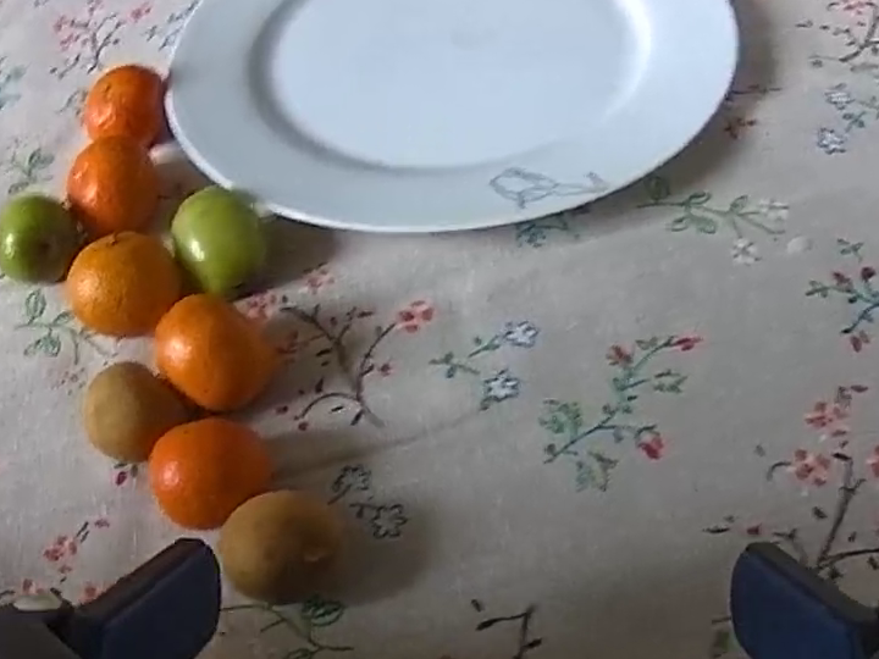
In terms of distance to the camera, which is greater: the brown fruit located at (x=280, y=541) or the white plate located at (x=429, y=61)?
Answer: white plate
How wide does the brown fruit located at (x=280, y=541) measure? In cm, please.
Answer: 2.5
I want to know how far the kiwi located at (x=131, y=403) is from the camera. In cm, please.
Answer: 22.1
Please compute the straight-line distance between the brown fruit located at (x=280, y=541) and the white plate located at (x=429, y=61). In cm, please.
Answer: 19.1
